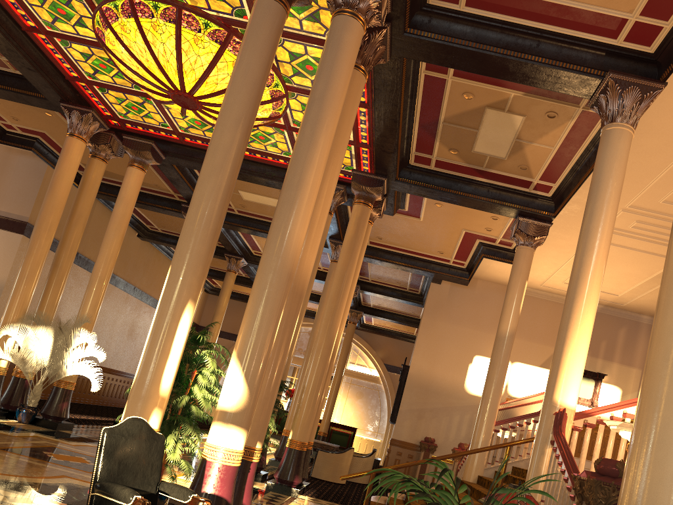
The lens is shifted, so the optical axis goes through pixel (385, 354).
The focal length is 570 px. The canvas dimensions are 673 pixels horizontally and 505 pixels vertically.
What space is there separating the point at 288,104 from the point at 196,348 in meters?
5.12

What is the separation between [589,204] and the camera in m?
6.45

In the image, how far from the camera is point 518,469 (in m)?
9.81

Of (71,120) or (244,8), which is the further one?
(71,120)

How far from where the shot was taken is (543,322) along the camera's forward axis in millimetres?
16017

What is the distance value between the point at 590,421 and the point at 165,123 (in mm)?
9747

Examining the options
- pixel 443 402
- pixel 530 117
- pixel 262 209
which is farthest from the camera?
pixel 443 402

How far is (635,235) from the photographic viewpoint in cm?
1118

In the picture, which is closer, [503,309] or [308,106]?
[308,106]

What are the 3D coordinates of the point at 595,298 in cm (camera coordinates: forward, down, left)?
(622, -61, -232)

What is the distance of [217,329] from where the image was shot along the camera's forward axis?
61.3 ft

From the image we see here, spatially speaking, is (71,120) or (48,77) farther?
(71,120)

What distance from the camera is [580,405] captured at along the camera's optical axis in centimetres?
1570

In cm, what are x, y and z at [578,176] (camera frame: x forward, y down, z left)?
(912, -284, -311)

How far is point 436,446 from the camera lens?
1529cm

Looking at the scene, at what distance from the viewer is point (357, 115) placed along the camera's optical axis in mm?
9161

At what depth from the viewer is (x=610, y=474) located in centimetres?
424

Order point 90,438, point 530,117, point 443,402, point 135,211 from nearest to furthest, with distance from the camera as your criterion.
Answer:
point 530,117 → point 90,438 → point 443,402 → point 135,211

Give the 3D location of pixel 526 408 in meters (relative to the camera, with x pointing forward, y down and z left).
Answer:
(12.77, 1.20, -3.25)

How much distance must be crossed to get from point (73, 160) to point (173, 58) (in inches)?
155

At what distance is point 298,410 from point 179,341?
189 inches

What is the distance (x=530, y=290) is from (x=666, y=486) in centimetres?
1486

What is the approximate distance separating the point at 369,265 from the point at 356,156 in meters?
6.91
